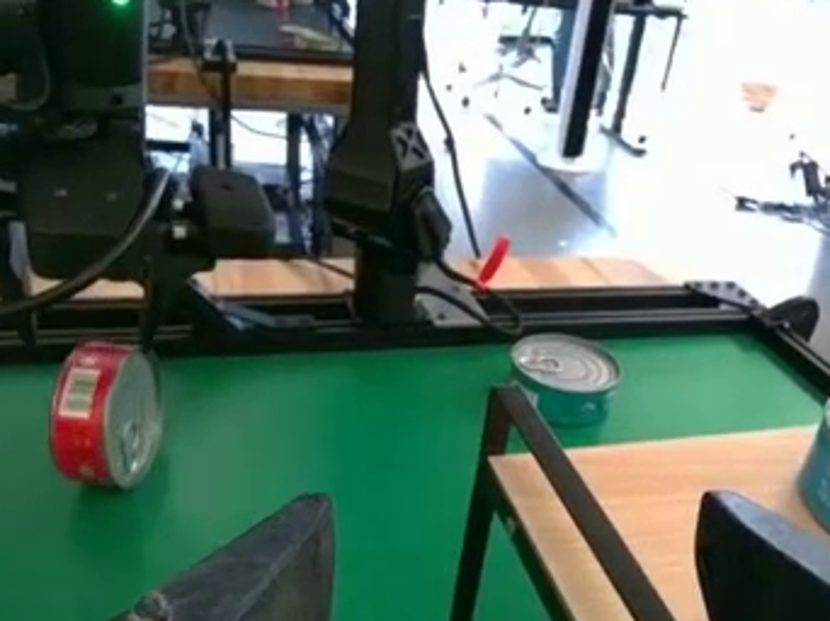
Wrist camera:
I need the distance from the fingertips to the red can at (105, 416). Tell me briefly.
15.2 in away.
